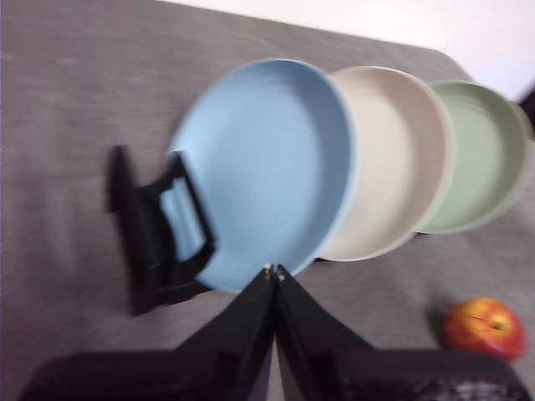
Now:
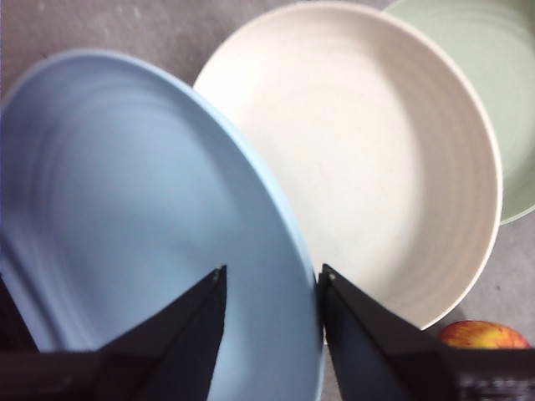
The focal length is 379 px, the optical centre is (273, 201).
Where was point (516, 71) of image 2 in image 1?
[480, 133]
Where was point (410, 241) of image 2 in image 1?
[411, 188]
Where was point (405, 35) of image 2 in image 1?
[399, 79]
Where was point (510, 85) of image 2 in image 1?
[477, 141]
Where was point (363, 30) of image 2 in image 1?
[378, 82]
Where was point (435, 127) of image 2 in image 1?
[418, 123]
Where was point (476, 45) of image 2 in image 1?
[453, 120]
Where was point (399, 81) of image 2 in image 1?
[398, 105]
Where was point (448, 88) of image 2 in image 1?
[422, 99]
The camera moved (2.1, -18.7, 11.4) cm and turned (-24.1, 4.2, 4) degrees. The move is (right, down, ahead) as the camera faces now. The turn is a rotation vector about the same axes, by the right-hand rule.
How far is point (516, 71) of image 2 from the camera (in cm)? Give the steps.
Same point in image 1: (480, 133)
Lens distortion: small
With the camera's turn undone = (480, 133) rotated by (24.1, -4.2, -4) degrees = (469, -67)
Parallax in y = -67 − 71 = -138 px
Pixels from centre = -67 − 201 = -268 px
Depth = (focal length × move down − pixels from centre × move ahead) ÷ parallax = (379 × (-18.7) − (-268) × 11.4) ÷ (-138) = (-7087.3 − (-3055.2)) ÷ (-138) = -4032.1 ÷ (-138) = 29.2 cm
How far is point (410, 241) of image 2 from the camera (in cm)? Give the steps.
Same point in image 1: (411, 188)
Lens distortion: small
With the camera's turn undone = (411, 188) rotated by (24.1, -4.2, -4) degrees = (387, 8)
Parallax in y = 8 − 241 = -233 px
Pixels from centre = 8 − 201 = -193 px
Depth = (focal length × move down − pixels from centre × move ahead) ÷ parallax = (379 × (-18.7) − (-193) × 11.4) ÷ (-233) = (-7087.3 − (-2200.2)) ÷ (-233) = -4887.1 ÷ (-233) = 21.0 cm
